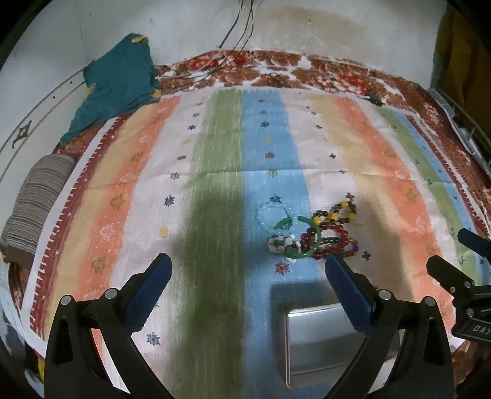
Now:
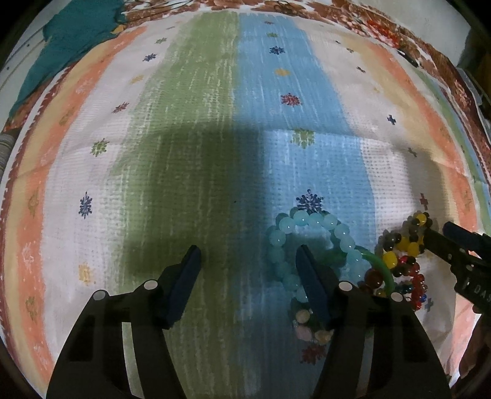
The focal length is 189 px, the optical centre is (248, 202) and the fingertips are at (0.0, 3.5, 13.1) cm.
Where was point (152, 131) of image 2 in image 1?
[202, 171]
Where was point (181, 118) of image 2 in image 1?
[216, 166]
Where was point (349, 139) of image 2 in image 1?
[297, 171]
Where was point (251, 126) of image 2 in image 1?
[249, 169]
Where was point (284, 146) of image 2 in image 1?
[263, 177]
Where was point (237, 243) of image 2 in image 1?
[243, 214]
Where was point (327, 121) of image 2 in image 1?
[287, 163]
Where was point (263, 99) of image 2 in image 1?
[255, 156]
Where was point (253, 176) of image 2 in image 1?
[250, 190]
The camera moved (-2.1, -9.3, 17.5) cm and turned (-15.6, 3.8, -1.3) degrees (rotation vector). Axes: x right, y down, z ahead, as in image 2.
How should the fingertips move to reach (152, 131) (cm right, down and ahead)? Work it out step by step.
Match in image 1: (202, 171)
Lens distortion: too large to triangulate
Depth ≈ 14.5 cm
Right of the camera ≈ -8.7 cm
Down from the camera ≈ -6.4 cm
Offset = (right, down, depth) - fingertips = (-8.7, -6.4, 14.5) - (0.0, 3.5, 13.1) = (-8.7, -9.9, 1.4) cm
Between the fingers? no
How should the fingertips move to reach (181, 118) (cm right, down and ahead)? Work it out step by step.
Match in image 1: (216, 166)
Lens distortion: too large to triangulate
Depth ≈ 15.1 cm
Right of the camera ≈ -6.1 cm
Down from the camera ≈ -7.6 cm
Offset = (right, down, depth) - fingertips = (-6.1, -7.6, 15.1) - (0.0, 3.5, 13.1) = (-6.1, -11.1, 2.0) cm
Between the fingers? no
